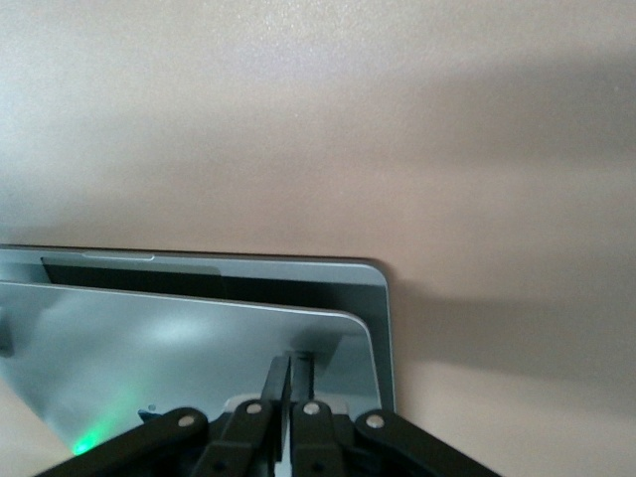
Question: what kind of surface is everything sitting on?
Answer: Plain, smooth beige surface

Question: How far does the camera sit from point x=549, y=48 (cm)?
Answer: 12.2 cm

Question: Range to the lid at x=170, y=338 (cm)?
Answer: 20.9 cm

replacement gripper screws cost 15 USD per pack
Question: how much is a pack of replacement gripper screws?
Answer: 15 USD

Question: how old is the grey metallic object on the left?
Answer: Can't tell from the photo

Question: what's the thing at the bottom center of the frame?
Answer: It's the black gripper, with visible screws on its fingers.

